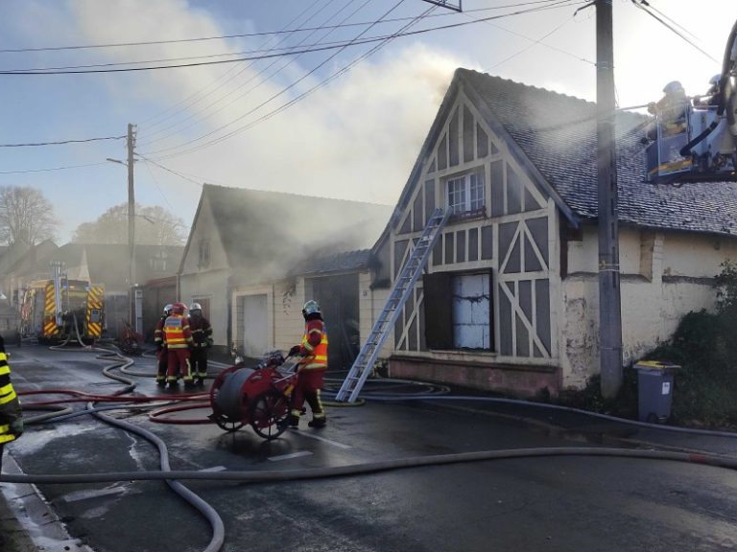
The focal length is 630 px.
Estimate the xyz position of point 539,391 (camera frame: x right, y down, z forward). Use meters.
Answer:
(3.10, 2.09, 11.43)

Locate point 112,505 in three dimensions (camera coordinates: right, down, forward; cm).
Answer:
(-213, 191, 529)

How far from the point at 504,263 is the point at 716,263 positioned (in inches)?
184

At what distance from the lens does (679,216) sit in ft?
41.7

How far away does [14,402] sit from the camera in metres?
4.56

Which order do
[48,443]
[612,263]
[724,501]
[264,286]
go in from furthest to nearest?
[264,286] > [612,263] > [48,443] > [724,501]

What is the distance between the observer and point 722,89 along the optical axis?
28.5 ft

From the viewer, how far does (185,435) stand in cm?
817

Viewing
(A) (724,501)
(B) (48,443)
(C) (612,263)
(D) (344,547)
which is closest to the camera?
(D) (344,547)

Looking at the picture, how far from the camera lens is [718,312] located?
40.2ft

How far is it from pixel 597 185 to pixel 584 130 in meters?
4.17

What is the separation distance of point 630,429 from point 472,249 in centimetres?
516

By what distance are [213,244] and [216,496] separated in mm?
20428

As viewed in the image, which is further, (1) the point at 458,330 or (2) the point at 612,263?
(1) the point at 458,330

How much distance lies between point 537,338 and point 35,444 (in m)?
8.14

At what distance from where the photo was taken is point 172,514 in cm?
504

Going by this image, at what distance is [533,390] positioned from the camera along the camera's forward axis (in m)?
11.6

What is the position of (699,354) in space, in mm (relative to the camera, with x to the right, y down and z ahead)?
(5945, 1406, 11319)

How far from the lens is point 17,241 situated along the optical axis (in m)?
62.8

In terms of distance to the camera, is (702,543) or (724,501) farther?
(724,501)

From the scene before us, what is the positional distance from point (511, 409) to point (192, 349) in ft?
23.5

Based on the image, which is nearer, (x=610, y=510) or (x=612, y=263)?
(x=610, y=510)

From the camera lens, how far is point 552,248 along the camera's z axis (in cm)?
1138
